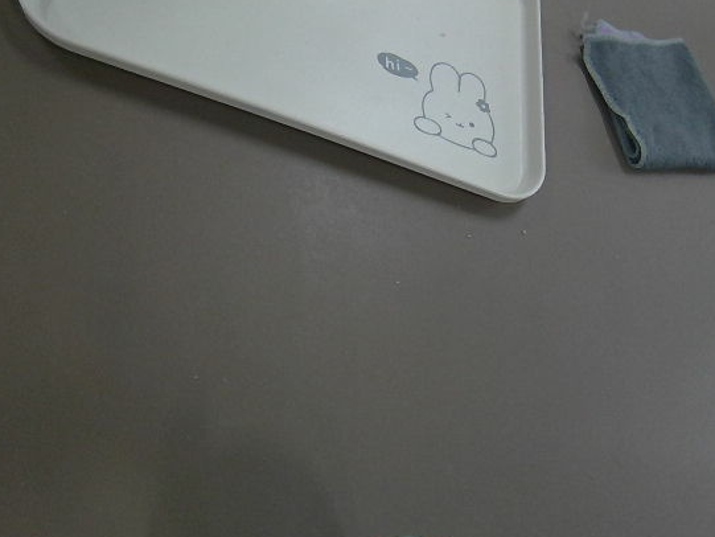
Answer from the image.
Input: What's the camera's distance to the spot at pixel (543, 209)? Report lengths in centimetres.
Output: 39.2 centimetres
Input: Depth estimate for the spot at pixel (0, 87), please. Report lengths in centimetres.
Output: 28.1 centimetres
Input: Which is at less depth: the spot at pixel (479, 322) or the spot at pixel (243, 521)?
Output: the spot at pixel (243, 521)
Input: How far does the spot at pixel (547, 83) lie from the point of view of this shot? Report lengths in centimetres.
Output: 44.2 centimetres
